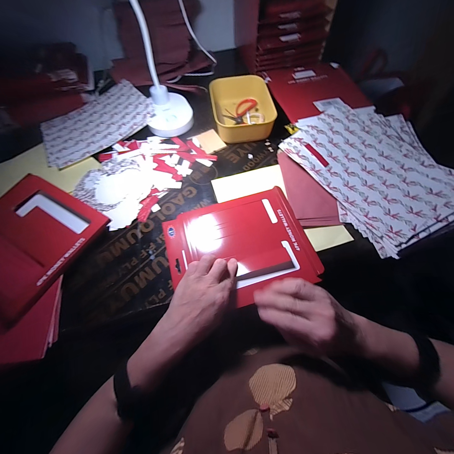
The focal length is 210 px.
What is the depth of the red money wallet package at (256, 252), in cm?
39.5
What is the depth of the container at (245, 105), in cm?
53.7
